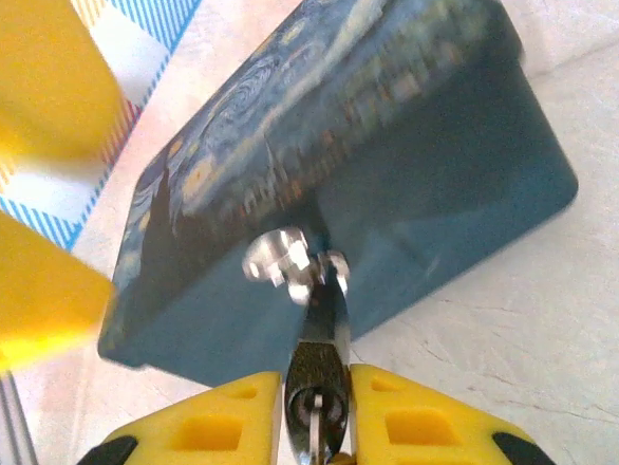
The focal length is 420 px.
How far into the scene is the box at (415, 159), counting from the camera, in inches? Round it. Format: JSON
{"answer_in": 4}
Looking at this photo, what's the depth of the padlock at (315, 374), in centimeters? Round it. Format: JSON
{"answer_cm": 8}
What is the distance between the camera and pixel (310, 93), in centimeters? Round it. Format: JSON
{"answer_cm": 13}
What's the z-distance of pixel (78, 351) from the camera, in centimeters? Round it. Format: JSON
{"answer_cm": 38}
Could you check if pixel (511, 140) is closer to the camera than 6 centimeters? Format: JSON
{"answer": false}
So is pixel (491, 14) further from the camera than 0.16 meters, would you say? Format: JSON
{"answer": false}
